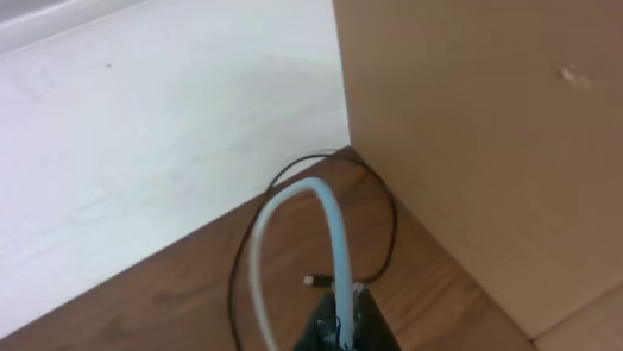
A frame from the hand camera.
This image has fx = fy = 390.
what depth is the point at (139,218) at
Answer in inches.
About 21.6 in

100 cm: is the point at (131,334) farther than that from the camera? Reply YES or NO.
NO

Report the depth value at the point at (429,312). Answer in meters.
About 0.514 m

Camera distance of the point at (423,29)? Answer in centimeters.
About 35.0 cm

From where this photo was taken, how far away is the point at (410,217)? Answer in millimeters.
About 605 mm

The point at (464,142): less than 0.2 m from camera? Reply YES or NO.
NO

